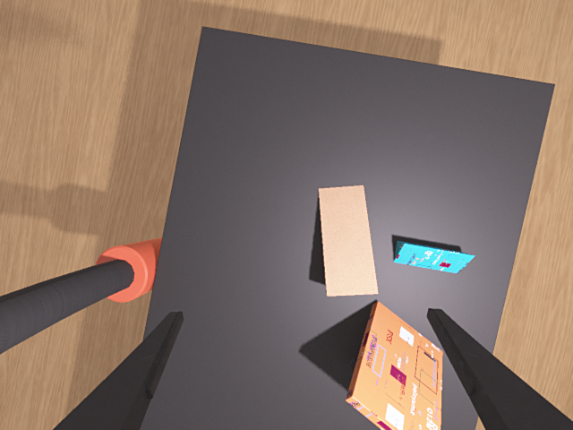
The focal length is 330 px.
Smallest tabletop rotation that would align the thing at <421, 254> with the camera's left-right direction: 10 deg
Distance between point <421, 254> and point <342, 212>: 12.8 centimeters
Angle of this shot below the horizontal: 85 deg
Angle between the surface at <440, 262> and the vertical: 39 deg
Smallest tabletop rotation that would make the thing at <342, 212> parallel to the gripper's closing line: 87 deg
